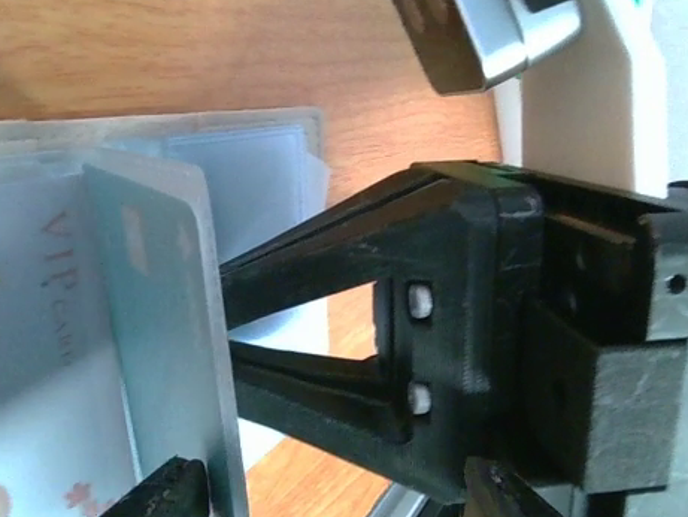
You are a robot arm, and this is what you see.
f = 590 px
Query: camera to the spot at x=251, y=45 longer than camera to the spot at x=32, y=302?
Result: Yes.
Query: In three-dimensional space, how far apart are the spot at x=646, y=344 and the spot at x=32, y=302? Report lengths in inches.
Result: 4.2 in.
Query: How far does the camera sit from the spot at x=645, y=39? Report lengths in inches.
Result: 4.3 in.
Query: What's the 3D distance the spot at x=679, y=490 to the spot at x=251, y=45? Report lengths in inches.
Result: 5.6 in.
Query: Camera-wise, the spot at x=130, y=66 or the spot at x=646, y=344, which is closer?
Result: The spot at x=646, y=344.
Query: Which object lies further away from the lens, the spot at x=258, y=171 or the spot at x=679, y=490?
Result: The spot at x=258, y=171.
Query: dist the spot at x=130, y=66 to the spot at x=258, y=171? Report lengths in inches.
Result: 1.9 in.
